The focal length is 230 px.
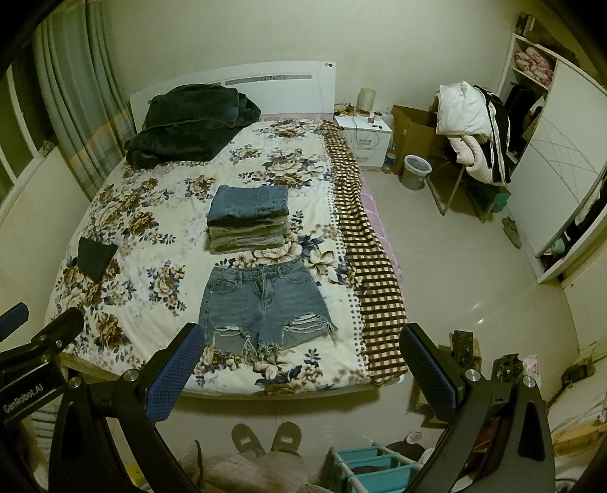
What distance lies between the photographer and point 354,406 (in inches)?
38.89

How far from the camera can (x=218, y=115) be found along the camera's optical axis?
53.45 inches

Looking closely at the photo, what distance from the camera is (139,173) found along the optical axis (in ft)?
4.010

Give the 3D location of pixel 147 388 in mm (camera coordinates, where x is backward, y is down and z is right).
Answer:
(-69, 55, -64)

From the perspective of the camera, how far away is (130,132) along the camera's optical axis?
4.968 ft

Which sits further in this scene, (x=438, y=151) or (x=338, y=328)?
(x=438, y=151)

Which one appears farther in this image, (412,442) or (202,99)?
(202,99)

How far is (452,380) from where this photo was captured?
73mm

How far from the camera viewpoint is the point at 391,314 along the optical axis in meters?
0.760

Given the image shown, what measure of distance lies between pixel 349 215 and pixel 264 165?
1.928 ft

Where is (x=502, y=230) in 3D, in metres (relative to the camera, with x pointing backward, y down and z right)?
(-1.728, -0.270, 2.052)

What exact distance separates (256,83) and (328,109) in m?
0.670

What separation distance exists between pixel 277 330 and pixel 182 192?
0.899 metres

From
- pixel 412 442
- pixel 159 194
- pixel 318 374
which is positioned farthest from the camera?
pixel 159 194

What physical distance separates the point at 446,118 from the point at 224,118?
1.674 m

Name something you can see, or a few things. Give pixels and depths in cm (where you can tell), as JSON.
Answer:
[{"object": "checked blanket", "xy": [364, 258], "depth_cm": 88.5}, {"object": "teal rack", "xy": [376, 468]}]

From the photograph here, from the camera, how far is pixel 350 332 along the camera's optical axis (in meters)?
0.732

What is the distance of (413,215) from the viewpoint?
1753mm
